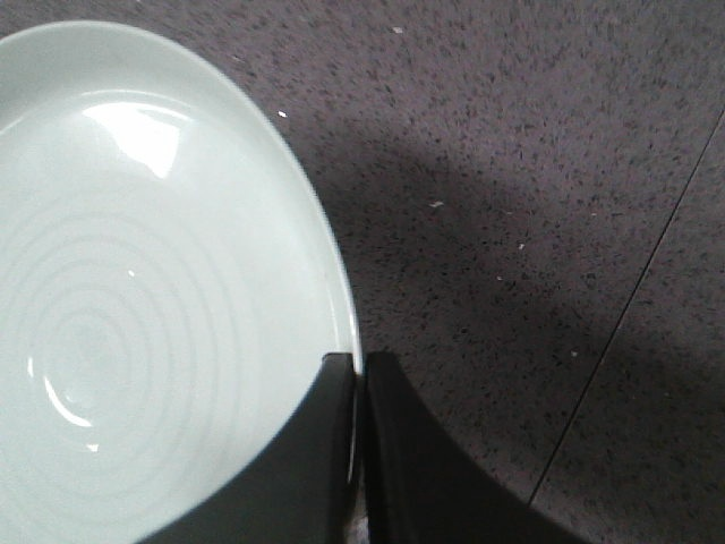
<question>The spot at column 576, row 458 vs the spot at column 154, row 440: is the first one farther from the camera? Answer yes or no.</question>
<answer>yes</answer>
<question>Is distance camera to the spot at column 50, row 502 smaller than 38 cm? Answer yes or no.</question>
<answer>yes</answer>
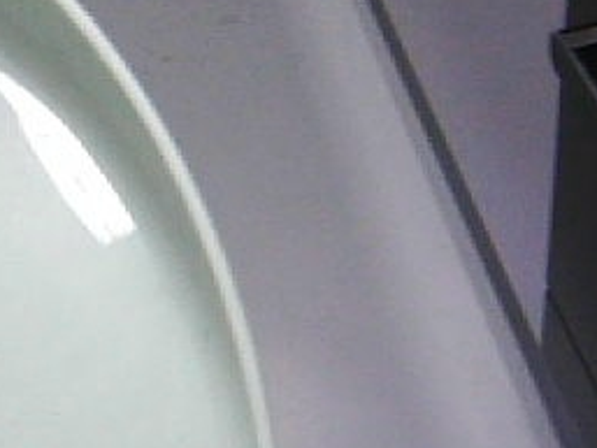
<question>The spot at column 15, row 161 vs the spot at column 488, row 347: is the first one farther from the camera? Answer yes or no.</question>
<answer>no</answer>
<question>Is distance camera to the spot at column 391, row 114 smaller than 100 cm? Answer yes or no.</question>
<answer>no</answer>
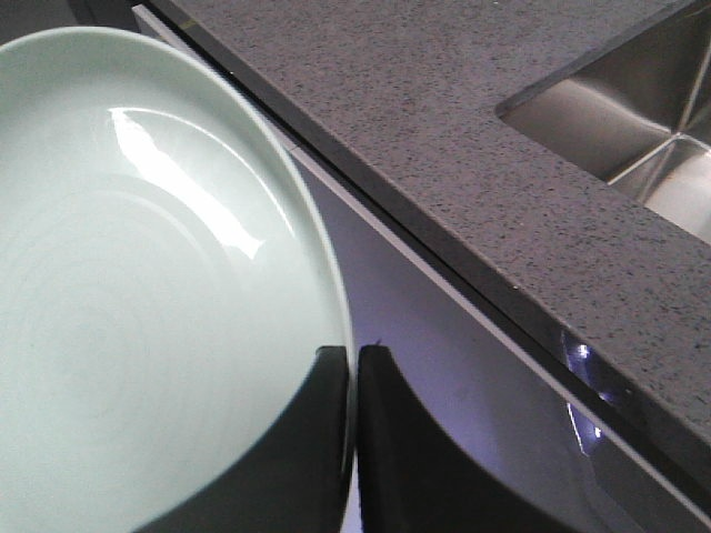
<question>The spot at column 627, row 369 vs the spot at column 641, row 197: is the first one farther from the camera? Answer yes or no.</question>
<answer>no</answer>
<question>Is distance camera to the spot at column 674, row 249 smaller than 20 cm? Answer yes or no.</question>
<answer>no</answer>
